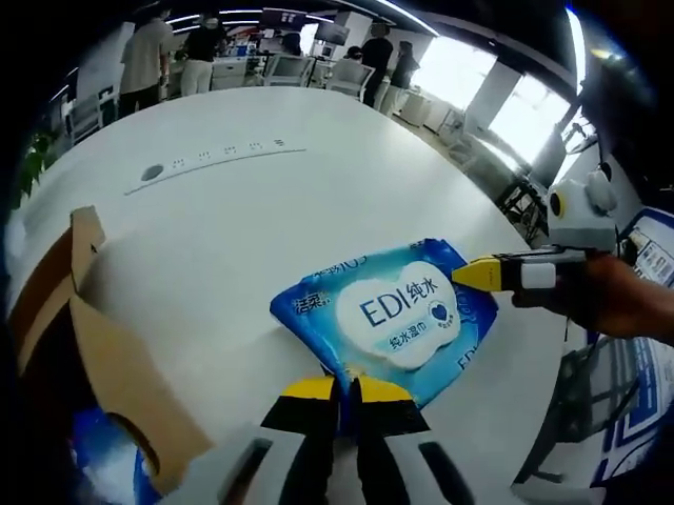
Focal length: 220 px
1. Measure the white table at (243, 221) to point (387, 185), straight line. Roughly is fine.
Around 9 inches.
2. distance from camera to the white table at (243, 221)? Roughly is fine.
8 inches.
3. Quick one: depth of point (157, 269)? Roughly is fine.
Maybe 6 inches.
